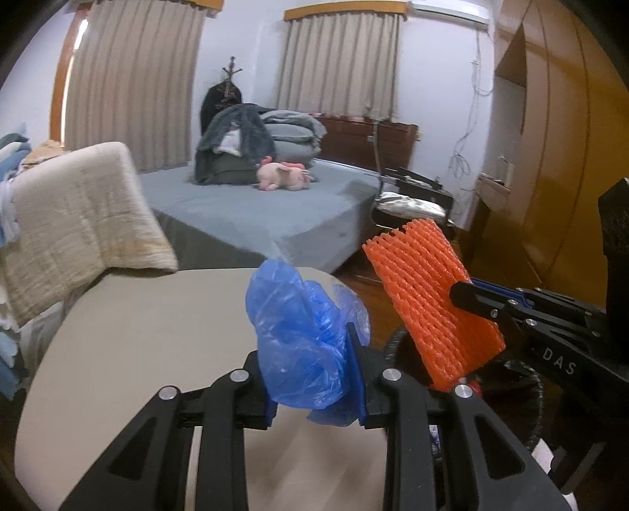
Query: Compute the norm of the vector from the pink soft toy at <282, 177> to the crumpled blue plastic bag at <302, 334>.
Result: 127.9cm
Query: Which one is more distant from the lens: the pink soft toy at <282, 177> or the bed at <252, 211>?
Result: the pink soft toy
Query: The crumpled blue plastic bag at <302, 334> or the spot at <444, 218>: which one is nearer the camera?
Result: the crumpled blue plastic bag at <302, 334>
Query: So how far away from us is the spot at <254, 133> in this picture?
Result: 126.4cm
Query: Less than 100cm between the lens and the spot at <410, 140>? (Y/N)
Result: N
